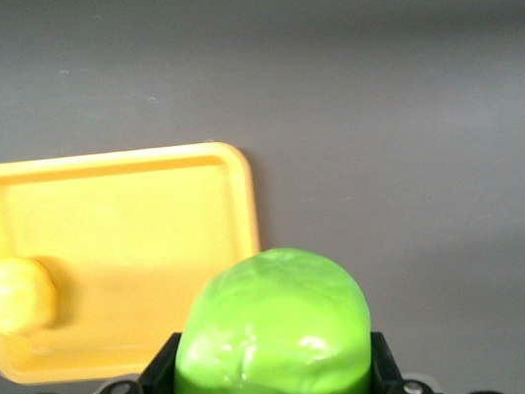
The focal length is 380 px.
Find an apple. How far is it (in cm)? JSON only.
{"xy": [271, 355], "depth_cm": 12.2}
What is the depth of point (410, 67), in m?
0.421
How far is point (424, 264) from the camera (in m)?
0.453
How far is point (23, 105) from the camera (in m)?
0.434
